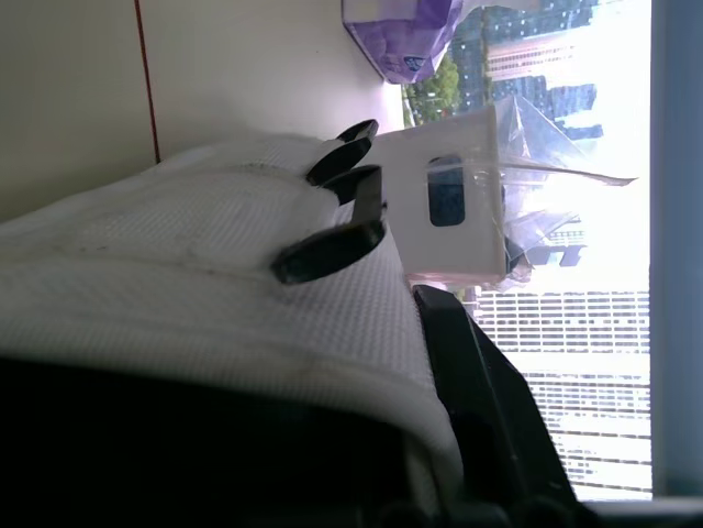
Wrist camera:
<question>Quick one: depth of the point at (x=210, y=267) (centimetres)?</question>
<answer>approx. 6.2 centimetres</answer>
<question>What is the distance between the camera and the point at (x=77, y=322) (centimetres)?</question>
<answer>approx. 5.1 centimetres</answer>
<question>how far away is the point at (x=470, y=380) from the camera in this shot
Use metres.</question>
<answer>approx. 0.064 metres</answer>
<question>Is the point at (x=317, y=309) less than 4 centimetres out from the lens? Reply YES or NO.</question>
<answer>NO</answer>
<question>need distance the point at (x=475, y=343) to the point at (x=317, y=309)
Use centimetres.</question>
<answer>approx. 2.6 centimetres</answer>
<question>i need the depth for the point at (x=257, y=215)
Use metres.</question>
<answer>approx. 0.076 metres</answer>
